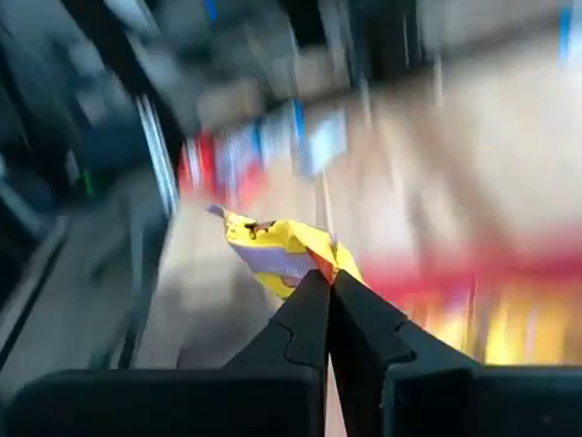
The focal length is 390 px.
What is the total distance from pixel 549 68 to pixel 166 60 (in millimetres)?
519

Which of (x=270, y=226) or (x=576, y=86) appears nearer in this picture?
(x=270, y=226)

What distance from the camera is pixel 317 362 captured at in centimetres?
6.0

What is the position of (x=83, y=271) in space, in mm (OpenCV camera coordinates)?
(-1058, 268, 1996)

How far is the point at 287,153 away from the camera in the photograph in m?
0.58

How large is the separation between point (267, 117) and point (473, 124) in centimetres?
32.0

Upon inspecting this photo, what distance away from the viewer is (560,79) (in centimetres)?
48.3

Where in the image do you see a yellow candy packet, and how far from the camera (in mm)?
[284, 248], 120 mm

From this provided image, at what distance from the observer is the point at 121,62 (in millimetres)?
546

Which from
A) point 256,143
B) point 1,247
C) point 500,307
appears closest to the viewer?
point 500,307

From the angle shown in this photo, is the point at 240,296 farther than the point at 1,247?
No

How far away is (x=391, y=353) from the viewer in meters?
0.06

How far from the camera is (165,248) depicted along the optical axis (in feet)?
1.76

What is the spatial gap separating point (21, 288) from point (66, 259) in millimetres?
256

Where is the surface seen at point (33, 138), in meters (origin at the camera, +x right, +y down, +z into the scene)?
(-0.423, -0.130, 0.641)

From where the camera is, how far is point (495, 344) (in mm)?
276

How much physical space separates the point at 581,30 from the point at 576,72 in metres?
0.08

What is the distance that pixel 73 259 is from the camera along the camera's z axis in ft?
6.88
